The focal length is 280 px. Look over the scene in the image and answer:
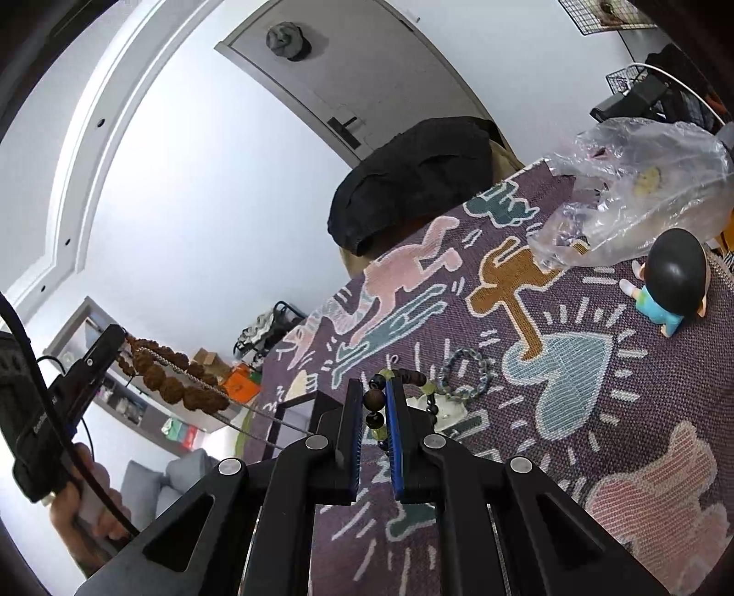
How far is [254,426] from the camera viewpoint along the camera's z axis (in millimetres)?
540

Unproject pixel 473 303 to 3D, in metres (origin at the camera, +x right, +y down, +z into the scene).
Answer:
(0.128, -0.016, 0.340)

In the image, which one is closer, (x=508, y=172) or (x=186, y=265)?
(x=508, y=172)

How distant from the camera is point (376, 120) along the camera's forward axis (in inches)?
52.34

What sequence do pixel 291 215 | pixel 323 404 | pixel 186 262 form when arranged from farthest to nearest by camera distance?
1. pixel 186 262
2. pixel 291 215
3. pixel 323 404

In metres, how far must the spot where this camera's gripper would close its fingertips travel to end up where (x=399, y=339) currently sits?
0.276

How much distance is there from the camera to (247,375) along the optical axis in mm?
2433

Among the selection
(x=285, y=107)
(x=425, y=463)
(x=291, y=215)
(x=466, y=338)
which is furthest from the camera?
(x=291, y=215)

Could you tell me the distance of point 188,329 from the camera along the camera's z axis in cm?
221.5

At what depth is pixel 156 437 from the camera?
2.599m

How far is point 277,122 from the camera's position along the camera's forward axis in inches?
51.18

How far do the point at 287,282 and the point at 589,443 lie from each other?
2011 mm

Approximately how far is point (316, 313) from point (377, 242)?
0.776 feet

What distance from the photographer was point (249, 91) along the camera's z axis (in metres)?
1.146

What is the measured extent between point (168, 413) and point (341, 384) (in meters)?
3.893

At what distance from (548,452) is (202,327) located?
103.14 inches

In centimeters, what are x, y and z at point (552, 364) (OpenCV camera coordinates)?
(16.7, 4.5, 22.0)

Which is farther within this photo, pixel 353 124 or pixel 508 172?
pixel 353 124

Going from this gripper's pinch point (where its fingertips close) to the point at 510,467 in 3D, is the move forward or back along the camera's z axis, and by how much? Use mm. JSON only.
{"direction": "back", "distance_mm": 65}

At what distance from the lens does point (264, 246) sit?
5.874 feet

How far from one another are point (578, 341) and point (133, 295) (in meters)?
2.993

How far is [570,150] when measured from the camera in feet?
0.803

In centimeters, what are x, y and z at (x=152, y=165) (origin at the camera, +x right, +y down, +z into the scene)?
(-152.6, -104.7, 131.2)

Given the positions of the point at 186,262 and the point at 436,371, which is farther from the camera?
the point at 186,262

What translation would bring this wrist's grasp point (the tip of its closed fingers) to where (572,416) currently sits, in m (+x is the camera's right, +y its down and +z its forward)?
(0.163, 0.046, 0.049)

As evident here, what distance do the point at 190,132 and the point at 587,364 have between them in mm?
2090

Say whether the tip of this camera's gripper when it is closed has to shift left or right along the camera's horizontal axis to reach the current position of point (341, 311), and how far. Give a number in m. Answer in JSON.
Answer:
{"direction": "left", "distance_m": 0.062}
